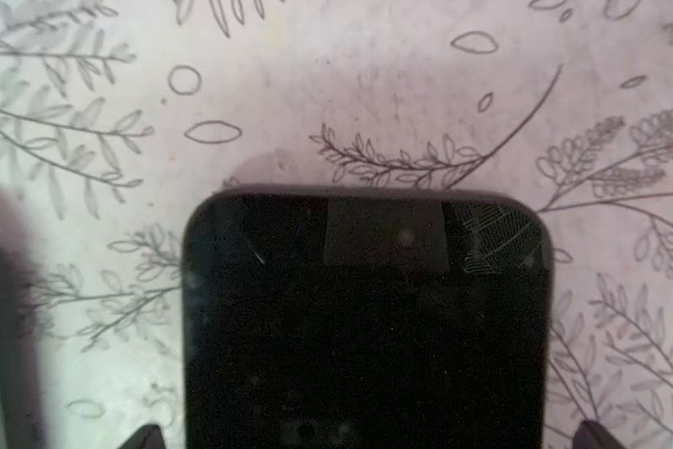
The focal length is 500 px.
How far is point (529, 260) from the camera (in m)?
0.095
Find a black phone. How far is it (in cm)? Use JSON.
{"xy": [364, 353], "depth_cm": 9.6}
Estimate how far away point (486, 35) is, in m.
0.100
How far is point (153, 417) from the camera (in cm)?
10.8
